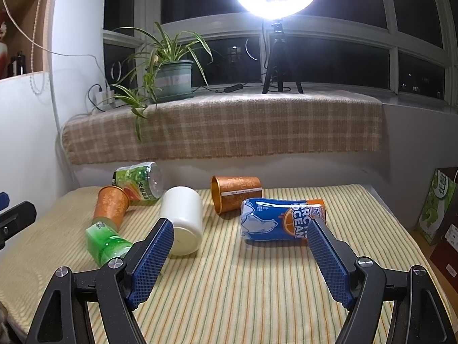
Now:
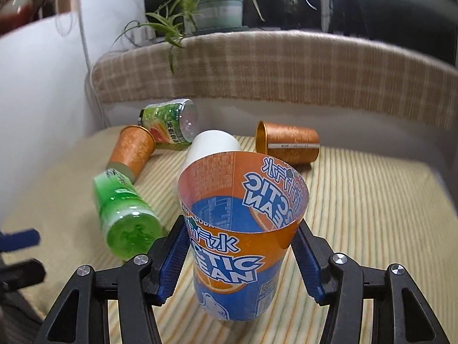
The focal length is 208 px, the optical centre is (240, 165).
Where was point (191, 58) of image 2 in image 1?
[152, 126]
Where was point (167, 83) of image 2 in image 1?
[132, 148]
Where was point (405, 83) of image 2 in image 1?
[330, 123]
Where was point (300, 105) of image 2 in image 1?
[244, 158]
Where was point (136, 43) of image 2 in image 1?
[98, 106]
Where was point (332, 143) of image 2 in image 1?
[272, 185]
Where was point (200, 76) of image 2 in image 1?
[160, 141]
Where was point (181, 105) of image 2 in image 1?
[148, 168]
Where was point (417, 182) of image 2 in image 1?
[351, 200]
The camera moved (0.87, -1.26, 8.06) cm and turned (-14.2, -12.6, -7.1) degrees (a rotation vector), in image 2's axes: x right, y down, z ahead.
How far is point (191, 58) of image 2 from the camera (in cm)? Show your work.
Match in image 1: (152, 126)
Lens distortion: too large to triangulate
Depth ≈ 36.8 cm
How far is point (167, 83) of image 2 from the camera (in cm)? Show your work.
Match in image 1: (132, 148)
Lens distortion: too large to triangulate
Depth ≈ 41.6 cm
